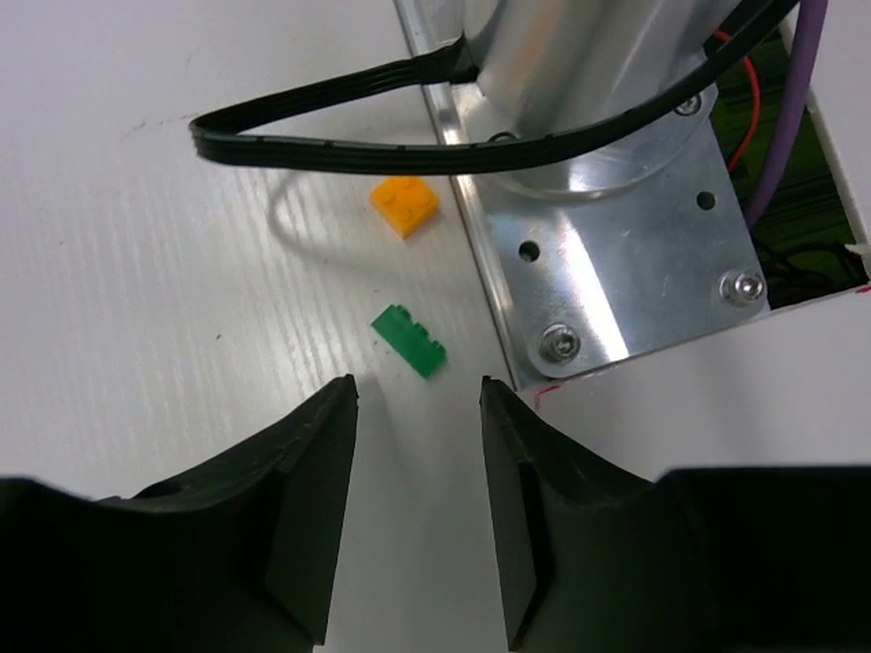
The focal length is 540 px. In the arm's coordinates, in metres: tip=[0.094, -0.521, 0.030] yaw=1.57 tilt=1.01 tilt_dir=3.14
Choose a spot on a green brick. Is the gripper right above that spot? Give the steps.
Green brick: at (410, 340)
Where the gripper would land: (418, 394)
Error right in the image ≈ -0.003 m
Error up in the image ≈ 0.016 m
Image right, in the arm's axes = (cos(yaw), sin(yaw)) = (cos(1.57), sin(1.57)) = (0.001, 1.000)
Image up, in the arm's axes = (-sin(yaw), cos(yaw)) = (-1.000, 0.001)
Move = error right × image right + error up × image up = -0.003 × (0.001, 1.000) + 0.016 × (-1.000, 0.001) = (-0.016, -0.003) m
New position = tip + move = (0.094, -0.521) + (-0.016, -0.003) = (0.078, -0.524) m
Distance to move = √((-0.016)² + (-0.003)²) = 0.016 m
Lined up (within 0.02 m)? 0.016 < 0.02, so yes
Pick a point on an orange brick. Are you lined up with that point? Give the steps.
Orange brick: at (404, 206)
Where the gripper would land: (418, 394)
Error right in the image ≈ -0.004 m
Error up in the image ≈ 0.058 m
Image right, in the arm's axes = (cos(yaw), sin(yaw)) = (cos(1.57), sin(1.57)) = (0.001, 1.000)
Image up, in the arm's axes = (-sin(yaw), cos(yaw)) = (-1.000, 0.001)
Move = error right × image right + error up × image up = -0.004 × (0.001, 1.000) + 0.058 × (-1.000, 0.001) = (-0.058, -0.004) m
New position = tip + move = (0.094, -0.521) + (-0.058, -0.004) = (0.036, -0.525) m
Distance to move = √((-0.058)² + (-0.004)²) = 0.058 m
Lined up (within 0.02 m)? 0.058 ≥ 0.02, so no
